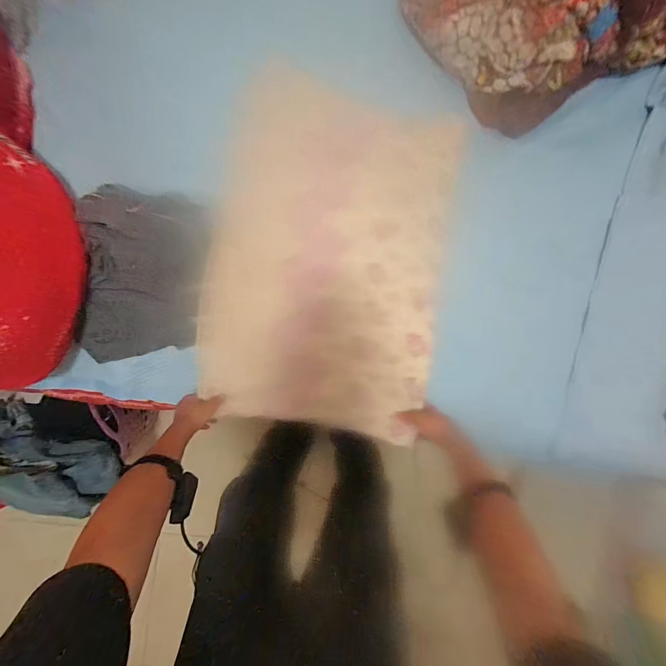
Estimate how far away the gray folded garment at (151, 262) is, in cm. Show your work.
Edge pixels: (117, 184), (117, 361)
Real size ~ 38.2 cm
Apparent size = 361 - 184 = 177 px
Focal length ~ 300 px
Distance = focal length * real size / apparent size = 300 * 38.2 / 177 = 64.7 cm
